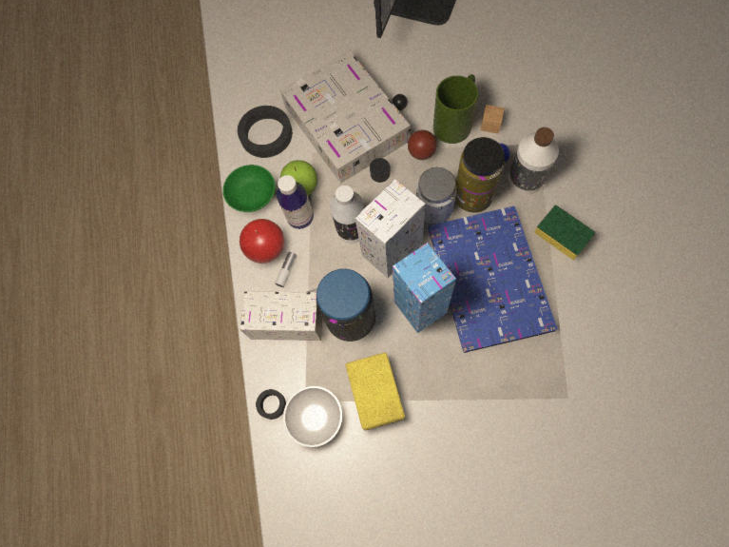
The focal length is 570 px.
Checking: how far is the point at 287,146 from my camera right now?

114.0 centimeters or so.

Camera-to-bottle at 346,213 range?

The depth is 95.8 centimeters.

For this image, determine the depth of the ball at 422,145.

106.3 centimeters, roughly.

